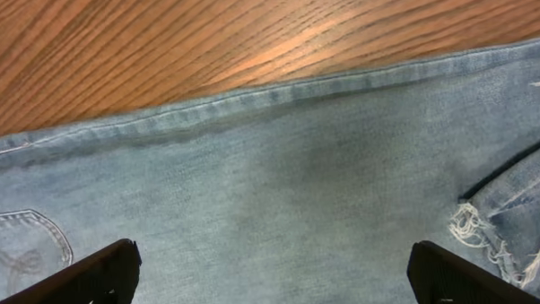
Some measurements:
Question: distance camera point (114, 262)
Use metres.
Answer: around 0.082 metres

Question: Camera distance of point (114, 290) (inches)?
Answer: around 3.3 inches

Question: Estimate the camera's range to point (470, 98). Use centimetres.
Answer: around 19.0 centimetres

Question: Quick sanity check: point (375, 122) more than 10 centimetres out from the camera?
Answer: yes

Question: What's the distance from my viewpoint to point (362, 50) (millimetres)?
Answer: around 195 millimetres

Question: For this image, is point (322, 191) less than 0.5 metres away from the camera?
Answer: yes

